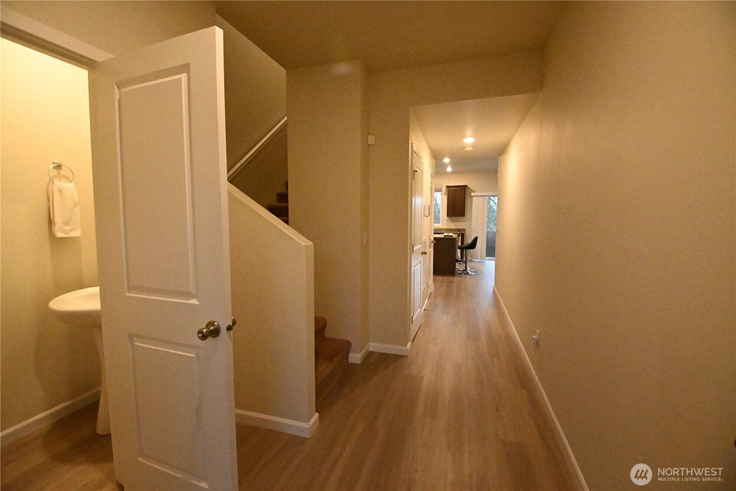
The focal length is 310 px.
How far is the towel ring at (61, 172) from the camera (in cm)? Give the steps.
Edge pixels: (48, 173), (74, 173)
Physical size ~ 16.9 cm
Size in the image = 74 - 48 = 26 px
Depth = focal length * physical size / size in the image = 310 * 16.9 / 26 = 201.5 cm
